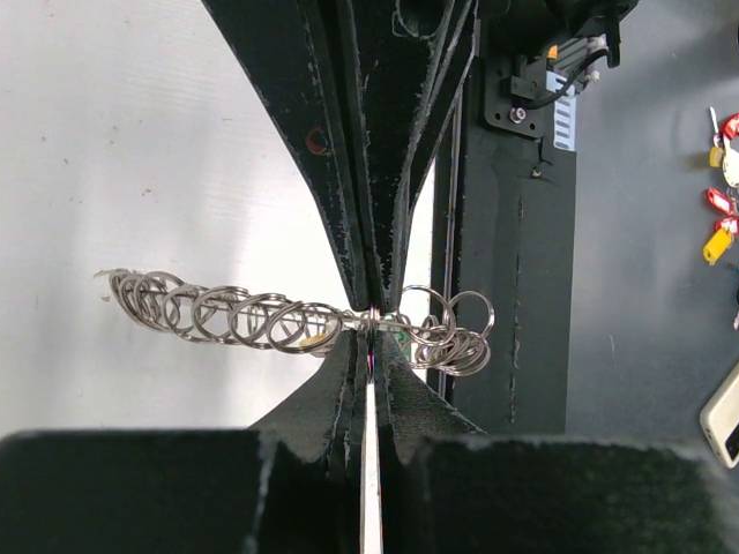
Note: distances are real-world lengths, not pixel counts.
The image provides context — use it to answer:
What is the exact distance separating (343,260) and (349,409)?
48 mm

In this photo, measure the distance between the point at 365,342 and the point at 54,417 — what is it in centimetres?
25.6

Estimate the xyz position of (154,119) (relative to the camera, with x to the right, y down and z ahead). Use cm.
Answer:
(-13.9, -10.2, 32.5)

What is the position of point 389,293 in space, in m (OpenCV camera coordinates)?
(0.005, 0.004, 0.134)

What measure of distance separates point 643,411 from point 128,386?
484 millimetres

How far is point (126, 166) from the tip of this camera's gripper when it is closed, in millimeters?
244

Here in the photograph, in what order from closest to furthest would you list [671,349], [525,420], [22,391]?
[22,391]
[525,420]
[671,349]

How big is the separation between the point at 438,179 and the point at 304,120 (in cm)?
32.9

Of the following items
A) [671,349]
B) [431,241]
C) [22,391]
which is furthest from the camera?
[671,349]

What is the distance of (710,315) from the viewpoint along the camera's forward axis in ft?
1.85

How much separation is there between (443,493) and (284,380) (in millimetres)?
334

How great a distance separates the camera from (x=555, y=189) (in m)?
0.47

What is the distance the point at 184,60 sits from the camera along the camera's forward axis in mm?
333

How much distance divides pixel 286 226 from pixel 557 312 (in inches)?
10.44

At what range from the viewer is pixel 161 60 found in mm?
327

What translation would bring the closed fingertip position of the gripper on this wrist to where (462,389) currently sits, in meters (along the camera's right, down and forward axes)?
(0.077, 0.075, 0.269)

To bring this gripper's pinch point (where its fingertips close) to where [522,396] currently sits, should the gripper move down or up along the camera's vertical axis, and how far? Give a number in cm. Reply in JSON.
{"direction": "down", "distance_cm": 8.6}

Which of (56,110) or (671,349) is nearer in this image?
(56,110)

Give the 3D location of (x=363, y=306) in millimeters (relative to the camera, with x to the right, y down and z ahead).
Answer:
(-2, 8, 136)

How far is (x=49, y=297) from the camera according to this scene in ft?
0.97

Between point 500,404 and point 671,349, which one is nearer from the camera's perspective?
point 500,404

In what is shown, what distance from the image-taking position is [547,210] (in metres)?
0.46

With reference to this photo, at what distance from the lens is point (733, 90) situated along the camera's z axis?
59.7 cm

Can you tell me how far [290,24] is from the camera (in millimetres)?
88

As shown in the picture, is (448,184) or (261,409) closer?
(261,409)

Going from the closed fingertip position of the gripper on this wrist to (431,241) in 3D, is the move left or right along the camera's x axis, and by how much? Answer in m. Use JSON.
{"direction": "right", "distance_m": 0.050}

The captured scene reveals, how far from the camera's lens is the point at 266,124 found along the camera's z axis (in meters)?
0.35
